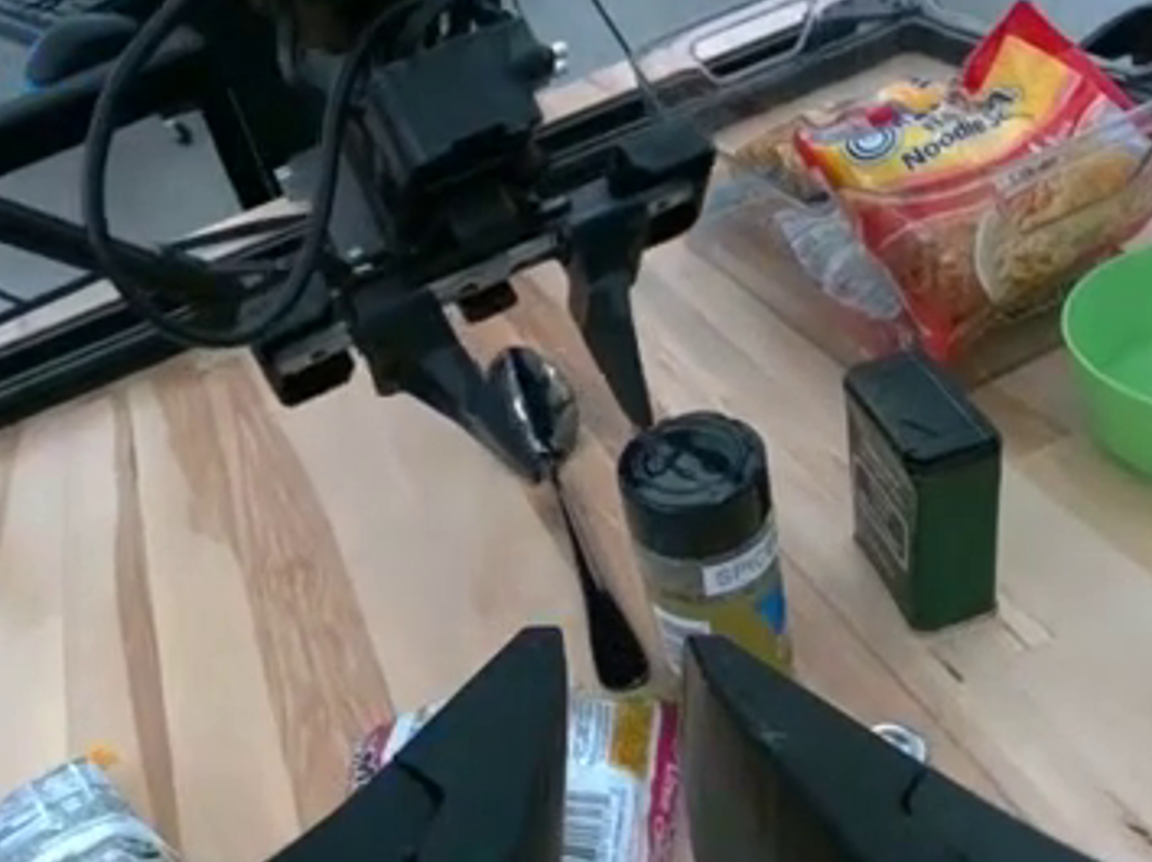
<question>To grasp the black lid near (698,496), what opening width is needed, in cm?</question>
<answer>Approx. 4.1cm.</answer>
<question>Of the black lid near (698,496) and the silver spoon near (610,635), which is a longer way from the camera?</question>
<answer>The silver spoon.</answer>
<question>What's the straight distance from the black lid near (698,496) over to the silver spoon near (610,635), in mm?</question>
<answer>Approx. 120mm.</answer>
